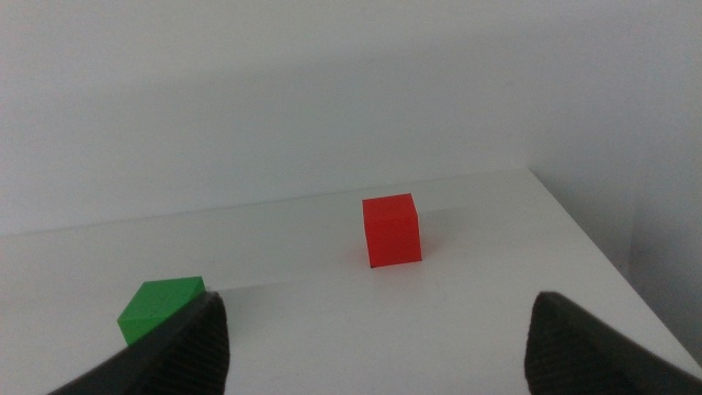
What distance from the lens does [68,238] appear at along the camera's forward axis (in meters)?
0.643

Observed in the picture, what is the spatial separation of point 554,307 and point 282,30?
524 mm

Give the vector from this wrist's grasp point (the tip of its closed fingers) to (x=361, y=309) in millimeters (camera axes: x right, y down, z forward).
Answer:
(8, 62, 307)

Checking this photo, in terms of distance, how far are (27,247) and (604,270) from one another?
26.15 inches

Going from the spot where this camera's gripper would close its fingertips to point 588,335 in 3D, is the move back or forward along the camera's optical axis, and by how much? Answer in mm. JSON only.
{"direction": "back", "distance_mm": 26}

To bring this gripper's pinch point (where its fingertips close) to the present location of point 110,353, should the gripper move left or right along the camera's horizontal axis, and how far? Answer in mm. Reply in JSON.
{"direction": "left", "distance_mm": 206}

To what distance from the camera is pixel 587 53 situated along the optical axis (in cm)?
58.7

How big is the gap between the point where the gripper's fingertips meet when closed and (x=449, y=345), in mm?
275

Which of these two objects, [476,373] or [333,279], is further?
[333,279]

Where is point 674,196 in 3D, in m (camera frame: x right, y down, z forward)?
(0.386, -0.004, 0.581)

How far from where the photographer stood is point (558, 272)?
43.5cm

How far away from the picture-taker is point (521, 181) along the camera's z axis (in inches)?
24.07

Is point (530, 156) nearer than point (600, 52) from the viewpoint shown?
No

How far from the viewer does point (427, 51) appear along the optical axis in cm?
58.3

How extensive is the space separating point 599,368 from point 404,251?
0.385m

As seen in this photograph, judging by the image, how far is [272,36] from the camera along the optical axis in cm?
57.0

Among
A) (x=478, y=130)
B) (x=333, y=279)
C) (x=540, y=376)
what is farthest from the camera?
(x=478, y=130)

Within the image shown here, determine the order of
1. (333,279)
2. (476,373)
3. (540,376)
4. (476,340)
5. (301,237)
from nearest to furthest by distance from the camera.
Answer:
(540,376)
(476,373)
(476,340)
(333,279)
(301,237)

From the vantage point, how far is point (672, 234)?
58.9 centimetres

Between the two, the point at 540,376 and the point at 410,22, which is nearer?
the point at 540,376

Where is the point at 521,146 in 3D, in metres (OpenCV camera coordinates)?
(0.228, -0.069, 0.636)

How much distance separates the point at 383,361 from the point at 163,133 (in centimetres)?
40.6

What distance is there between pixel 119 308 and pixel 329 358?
0.235m

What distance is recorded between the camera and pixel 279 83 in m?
0.593

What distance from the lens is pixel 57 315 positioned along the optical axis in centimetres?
49.1

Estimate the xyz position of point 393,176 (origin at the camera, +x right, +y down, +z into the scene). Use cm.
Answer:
(6.5, -3.1, 65.0)

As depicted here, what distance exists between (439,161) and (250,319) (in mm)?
330
